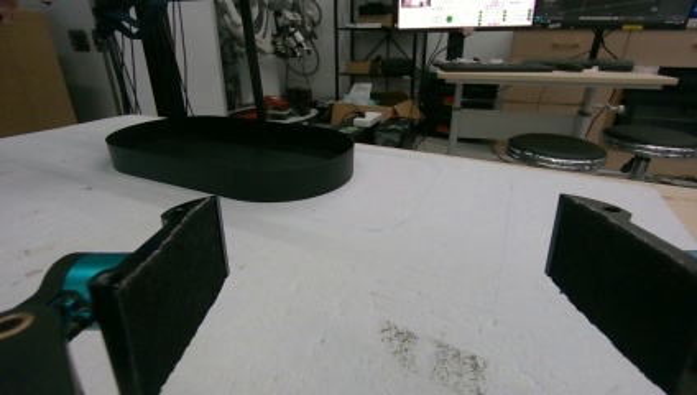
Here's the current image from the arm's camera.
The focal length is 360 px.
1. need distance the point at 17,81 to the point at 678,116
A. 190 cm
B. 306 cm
B
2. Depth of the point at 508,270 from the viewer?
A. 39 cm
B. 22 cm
B
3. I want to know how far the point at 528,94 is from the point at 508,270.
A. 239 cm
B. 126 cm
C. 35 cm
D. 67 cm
A
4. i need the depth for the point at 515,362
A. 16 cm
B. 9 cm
A
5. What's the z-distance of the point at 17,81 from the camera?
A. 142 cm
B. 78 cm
A
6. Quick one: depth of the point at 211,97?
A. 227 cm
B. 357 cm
A
